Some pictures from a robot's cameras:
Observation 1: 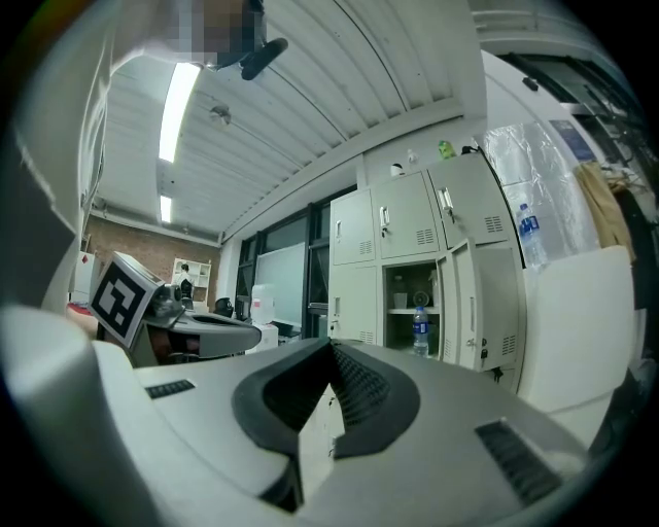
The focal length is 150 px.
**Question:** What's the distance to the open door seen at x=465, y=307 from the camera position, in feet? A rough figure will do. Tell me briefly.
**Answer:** Maybe 1 ft.

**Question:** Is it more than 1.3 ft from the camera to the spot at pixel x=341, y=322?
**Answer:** yes

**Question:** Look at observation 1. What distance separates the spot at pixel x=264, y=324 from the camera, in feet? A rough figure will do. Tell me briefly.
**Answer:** 5 ft, roughly.

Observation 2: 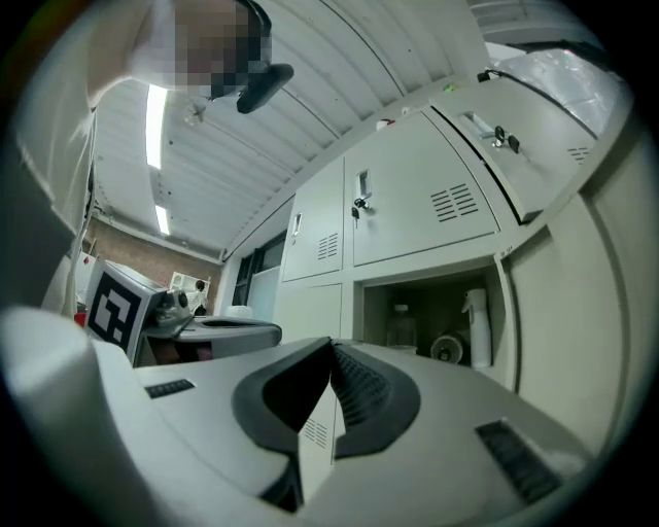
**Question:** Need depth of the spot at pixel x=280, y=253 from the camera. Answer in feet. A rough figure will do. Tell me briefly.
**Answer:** Somewhere near 8 ft.

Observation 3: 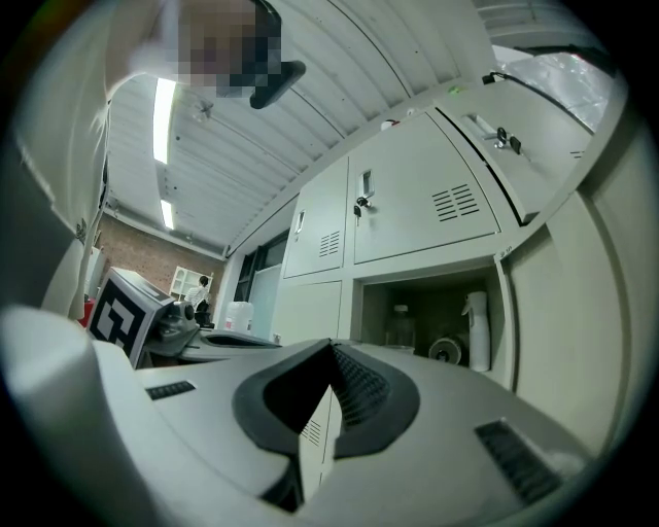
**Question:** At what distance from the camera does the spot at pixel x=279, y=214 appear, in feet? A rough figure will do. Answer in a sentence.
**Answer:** That's 7 ft.

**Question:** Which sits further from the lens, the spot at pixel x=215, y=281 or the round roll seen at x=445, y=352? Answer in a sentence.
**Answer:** The spot at pixel x=215, y=281 is more distant.

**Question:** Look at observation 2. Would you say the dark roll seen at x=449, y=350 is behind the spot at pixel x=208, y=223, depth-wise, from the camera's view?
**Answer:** no

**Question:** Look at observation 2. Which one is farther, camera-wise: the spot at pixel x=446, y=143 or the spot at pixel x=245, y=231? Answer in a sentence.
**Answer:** The spot at pixel x=245, y=231 is farther.

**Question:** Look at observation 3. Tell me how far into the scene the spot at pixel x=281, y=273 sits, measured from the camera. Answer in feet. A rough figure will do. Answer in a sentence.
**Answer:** I'd estimate 2 ft.

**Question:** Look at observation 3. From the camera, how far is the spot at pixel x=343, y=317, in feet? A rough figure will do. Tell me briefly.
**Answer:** 1 ft from the camera.

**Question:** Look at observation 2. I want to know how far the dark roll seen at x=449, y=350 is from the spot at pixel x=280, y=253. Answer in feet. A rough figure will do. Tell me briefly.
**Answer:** Around 8 ft.

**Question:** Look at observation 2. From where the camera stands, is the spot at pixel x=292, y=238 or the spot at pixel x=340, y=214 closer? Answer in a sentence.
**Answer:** The spot at pixel x=340, y=214 is the nearer one.

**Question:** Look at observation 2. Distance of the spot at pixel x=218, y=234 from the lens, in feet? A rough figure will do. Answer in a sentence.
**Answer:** I'd say 10 ft.

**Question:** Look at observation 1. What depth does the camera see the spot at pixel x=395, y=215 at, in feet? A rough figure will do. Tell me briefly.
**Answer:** Close to 2 ft.

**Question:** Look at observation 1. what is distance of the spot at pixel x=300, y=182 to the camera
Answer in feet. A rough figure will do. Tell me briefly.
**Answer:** 6 ft.

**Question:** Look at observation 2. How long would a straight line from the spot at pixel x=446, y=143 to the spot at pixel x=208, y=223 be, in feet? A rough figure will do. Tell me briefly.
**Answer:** Roughly 12 ft.

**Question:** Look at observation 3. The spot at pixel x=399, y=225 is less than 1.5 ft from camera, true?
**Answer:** yes

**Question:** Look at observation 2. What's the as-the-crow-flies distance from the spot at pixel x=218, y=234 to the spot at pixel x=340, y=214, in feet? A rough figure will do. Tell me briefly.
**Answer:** About 12 ft, straight-line.

